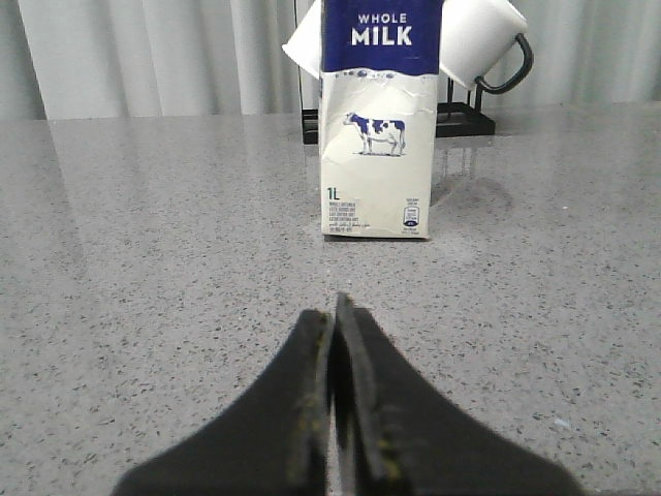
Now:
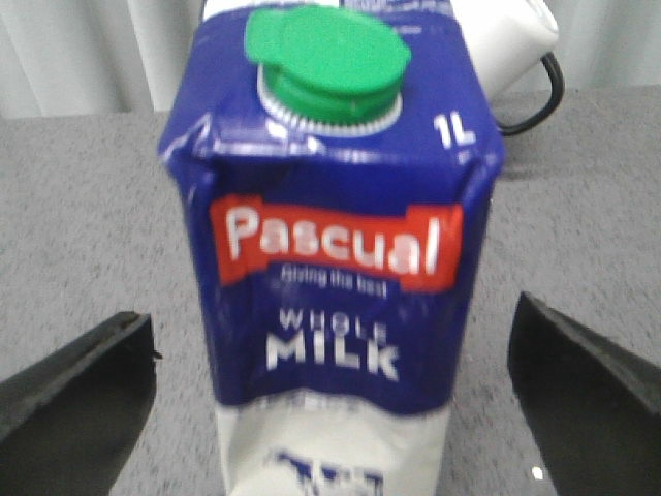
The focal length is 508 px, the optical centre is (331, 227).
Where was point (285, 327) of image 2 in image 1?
[361, 22]
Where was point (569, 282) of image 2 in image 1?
[540, 168]
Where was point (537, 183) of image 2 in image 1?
[523, 136]
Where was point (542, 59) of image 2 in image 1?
[516, 38]
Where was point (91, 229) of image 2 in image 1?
[208, 152]
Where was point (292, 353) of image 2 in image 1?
[363, 39]
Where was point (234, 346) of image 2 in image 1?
[338, 32]
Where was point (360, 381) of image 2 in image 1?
[394, 54]
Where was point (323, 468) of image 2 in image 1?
[374, 121]
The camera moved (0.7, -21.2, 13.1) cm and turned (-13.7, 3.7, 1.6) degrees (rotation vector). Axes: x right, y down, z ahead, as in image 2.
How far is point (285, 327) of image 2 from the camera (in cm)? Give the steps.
In image 1: (361, 22)
Lens distortion: small
With the camera's turn undone = (361, 22) rotated by (13.7, -3.7, -1.6) degrees = (322, -138)
Disparity in y = -138 - 327 = -465 px
Pixels from centre = -138 - 227 = -365 px
Depth = (focal length * move down - pixels from centre * move ahead) / disparity = (508 * (-21.2) - (-365) * 13.1) / (-465) = (-10769.6 - (-4781.5)) / (-465) = -5988.1 / (-465) = 12.9 cm
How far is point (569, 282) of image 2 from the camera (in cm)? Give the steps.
In image 1: (540, 168)
Lens distortion: small
With the camera's turn undone = (540, 168) rotated by (13.7, -3.7, -1.6) degrees = (510, 36)
Disparity in y = 36 - 282 = -246 px
Pixels from centre = 36 - 227 = -191 px
Depth = (focal length * move down - pixels from centre * move ahead) / disparity = (508 * (-21.2) - (-191) * 13.1) / (-246) = (-10769.6 - (-2502.1)) / (-246) = -8267.5 / (-246) = 33.6 cm
